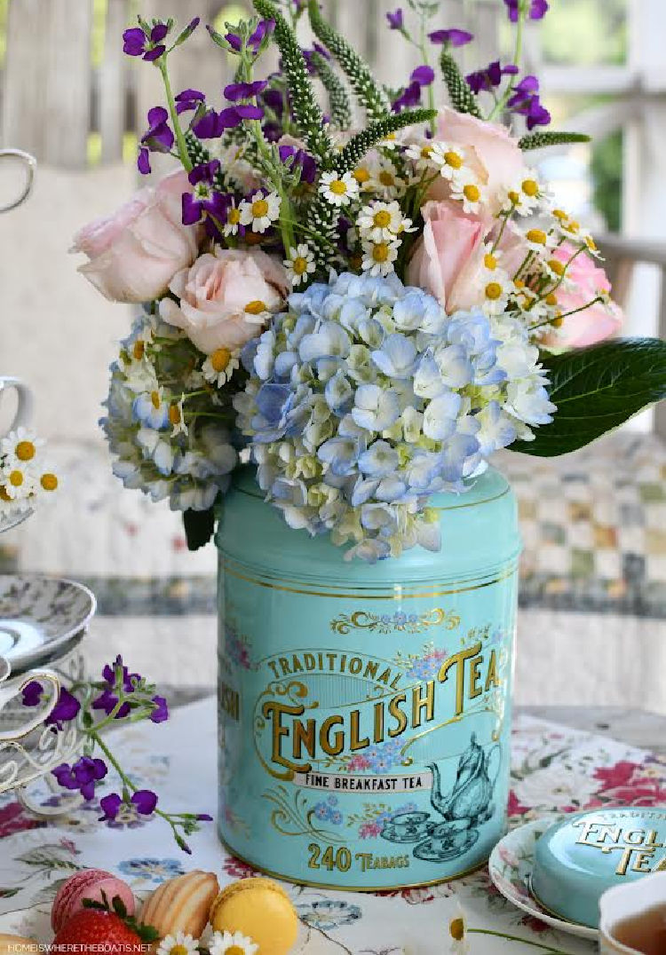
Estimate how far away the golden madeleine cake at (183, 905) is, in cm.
60.5
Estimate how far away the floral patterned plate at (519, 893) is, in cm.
70.9
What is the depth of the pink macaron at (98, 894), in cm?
61.4
